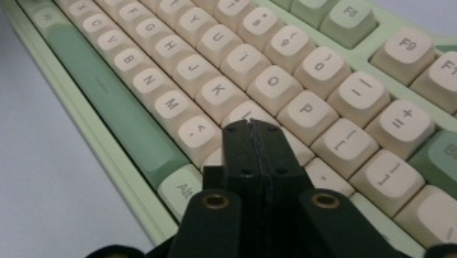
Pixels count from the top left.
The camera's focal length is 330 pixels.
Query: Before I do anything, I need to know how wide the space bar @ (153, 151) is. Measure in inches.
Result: Looks like 0.7 in.
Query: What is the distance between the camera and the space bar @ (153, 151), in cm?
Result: 13.5 cm.
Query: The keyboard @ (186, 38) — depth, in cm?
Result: Depth: 16.7 cm.
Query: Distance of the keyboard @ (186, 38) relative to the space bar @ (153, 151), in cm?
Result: 6.4 cm or so.
